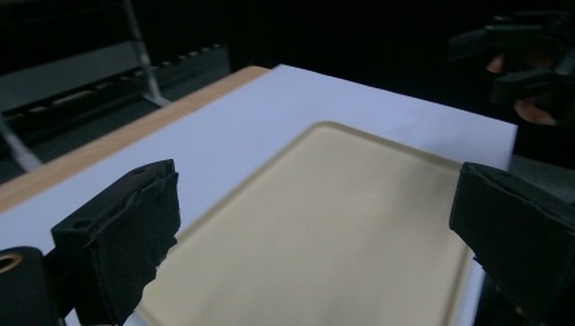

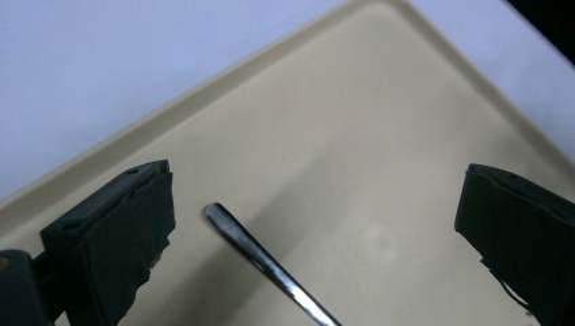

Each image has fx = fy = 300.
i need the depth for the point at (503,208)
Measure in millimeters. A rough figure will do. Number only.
74
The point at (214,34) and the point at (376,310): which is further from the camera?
point at (214,34)
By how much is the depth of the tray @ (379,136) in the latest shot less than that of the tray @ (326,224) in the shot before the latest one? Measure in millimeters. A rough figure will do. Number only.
139
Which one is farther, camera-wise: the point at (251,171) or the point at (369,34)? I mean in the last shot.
point at (369,34)
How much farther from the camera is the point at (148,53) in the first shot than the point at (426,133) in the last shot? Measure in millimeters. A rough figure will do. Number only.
1934
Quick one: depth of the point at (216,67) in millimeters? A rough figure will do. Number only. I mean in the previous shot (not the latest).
2335
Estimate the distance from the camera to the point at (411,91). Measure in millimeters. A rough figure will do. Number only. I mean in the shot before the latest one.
1067
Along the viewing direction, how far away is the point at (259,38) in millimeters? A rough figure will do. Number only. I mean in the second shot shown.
200
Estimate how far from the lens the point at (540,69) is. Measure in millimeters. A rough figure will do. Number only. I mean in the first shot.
248
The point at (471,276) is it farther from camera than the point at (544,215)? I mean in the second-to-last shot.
Yes.
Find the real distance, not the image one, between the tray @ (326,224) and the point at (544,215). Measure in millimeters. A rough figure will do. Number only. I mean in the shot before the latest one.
286
